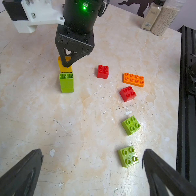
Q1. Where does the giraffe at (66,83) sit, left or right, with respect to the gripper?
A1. Left, judging by the image.

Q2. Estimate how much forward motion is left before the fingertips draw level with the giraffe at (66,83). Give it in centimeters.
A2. Roughly 18.1 centimeters ahead of the tips.

